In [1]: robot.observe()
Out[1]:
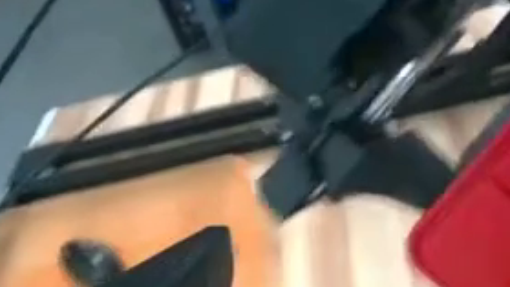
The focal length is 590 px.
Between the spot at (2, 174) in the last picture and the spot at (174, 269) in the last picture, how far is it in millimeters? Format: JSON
{"estimate_mm": 2621}
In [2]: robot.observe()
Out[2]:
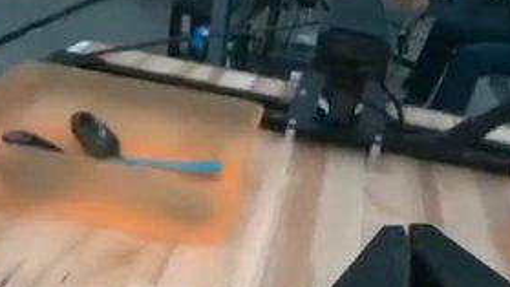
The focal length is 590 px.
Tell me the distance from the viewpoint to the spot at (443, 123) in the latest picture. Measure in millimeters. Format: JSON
{"estimate_mm": 855}
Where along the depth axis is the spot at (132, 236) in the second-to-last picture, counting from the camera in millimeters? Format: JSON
{"estimate_mm": 611}
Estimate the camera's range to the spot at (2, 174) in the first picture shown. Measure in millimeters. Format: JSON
{"estimate_mm": 2523}
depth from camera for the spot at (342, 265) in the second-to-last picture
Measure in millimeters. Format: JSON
{"estimate_mm": 502}
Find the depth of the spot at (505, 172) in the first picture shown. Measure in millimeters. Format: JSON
{"estimate_mm": 154}
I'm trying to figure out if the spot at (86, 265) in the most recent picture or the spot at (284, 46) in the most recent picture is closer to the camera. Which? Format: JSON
{"estimate": "spot at (86, 265) in the most recent picture"}
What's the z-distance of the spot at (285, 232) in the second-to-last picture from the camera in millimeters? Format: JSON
{"estimate_mm": 555}
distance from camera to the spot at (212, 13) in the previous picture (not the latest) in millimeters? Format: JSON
{"estimate_mm": 2035}
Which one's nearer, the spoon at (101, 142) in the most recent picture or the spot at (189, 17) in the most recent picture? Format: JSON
{"estimate": "spoon at (101, 142) in the most recent picture"}
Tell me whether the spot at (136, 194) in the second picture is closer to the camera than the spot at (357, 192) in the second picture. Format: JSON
{"estimate": true}
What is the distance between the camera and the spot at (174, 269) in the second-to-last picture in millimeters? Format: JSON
{"estimate_mm": 87}
